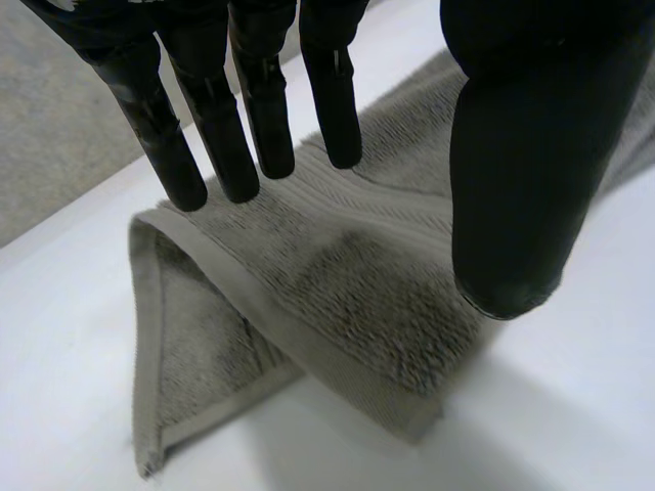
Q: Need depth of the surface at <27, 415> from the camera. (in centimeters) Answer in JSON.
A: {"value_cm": 33.0}
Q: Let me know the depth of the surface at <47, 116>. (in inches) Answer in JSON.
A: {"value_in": 22.9}
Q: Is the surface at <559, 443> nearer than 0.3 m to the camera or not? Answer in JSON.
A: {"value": true}
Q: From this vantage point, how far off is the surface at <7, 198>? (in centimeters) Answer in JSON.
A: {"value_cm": 59.0}
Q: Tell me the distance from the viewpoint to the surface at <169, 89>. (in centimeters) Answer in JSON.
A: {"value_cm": 64.9}
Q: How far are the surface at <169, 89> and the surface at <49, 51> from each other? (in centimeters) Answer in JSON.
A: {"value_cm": 16.2}
